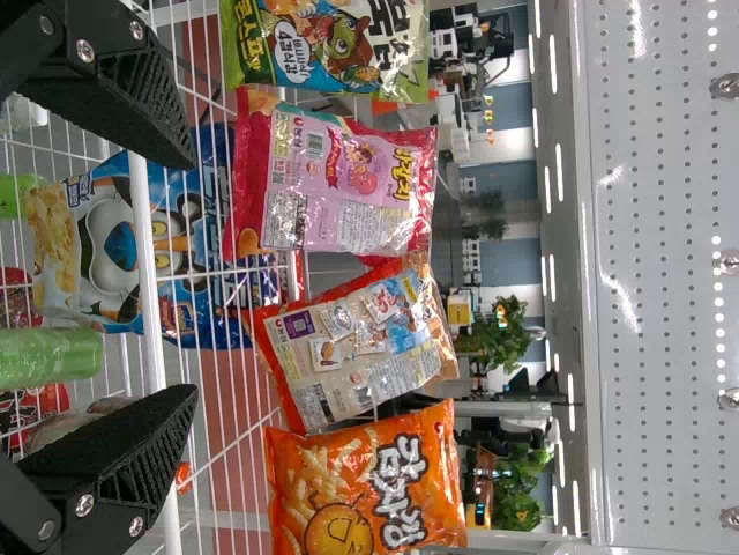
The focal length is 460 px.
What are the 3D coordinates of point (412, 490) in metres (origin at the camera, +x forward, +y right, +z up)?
(0.512, 0.043, -0.245)

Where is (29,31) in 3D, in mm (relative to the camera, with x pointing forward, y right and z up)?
(85, -65, 46)

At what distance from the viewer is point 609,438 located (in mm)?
500

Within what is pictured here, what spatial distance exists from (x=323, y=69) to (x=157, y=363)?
336 millimetres

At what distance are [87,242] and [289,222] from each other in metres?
0.244

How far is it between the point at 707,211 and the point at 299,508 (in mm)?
522

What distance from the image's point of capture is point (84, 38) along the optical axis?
100mm

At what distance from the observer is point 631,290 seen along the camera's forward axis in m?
0.484

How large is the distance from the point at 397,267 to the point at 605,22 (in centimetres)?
33.6

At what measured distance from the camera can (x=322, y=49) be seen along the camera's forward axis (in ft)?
1.529

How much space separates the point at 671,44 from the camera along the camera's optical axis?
45.4 cm

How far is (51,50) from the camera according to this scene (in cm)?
9.1

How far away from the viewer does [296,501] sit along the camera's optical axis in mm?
482

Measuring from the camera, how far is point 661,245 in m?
0.474

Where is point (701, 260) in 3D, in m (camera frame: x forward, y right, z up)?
(0.463, 0.336, 0.014)

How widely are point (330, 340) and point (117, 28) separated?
40.8 cm

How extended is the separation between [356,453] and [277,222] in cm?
26.7

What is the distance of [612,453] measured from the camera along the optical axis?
19.72 inches
